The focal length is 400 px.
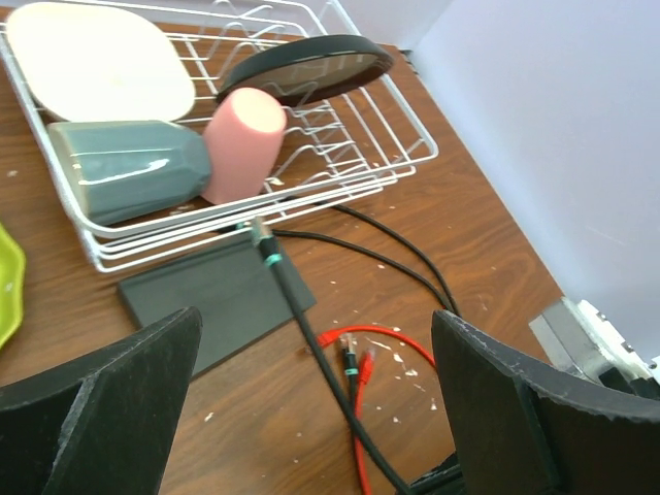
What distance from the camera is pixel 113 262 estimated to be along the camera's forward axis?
35.8 cm

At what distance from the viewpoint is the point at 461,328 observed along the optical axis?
0.117 m

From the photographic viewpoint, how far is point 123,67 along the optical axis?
0.411 meters

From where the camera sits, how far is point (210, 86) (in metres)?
0.495

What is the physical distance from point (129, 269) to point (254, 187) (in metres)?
0.140

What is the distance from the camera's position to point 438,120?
78.1cm

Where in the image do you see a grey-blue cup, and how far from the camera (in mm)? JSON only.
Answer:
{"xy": [129, 165], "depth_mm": 306}

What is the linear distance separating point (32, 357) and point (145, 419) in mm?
265

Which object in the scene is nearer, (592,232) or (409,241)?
(409,241)

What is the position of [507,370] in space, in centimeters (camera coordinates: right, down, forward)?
(3.7, 2.6, 8.7)

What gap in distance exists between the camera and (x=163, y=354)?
11.4cm

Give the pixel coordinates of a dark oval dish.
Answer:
[303,66]

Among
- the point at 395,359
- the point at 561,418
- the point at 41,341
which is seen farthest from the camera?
the point at 395,359

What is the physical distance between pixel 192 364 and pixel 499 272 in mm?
601

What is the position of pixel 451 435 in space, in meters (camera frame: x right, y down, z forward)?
(0.131, 0.211, 0.455)

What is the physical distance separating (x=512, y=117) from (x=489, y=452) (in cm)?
80.4

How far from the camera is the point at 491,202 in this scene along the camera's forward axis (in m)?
0.739

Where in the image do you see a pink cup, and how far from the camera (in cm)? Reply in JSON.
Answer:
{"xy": [245, 139], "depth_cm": 34.7}

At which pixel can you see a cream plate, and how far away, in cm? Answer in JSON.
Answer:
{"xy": [98, 62], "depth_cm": 40.0}

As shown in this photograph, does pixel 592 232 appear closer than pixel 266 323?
No

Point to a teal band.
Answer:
(271, 260)

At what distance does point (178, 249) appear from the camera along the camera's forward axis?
1.237 ft
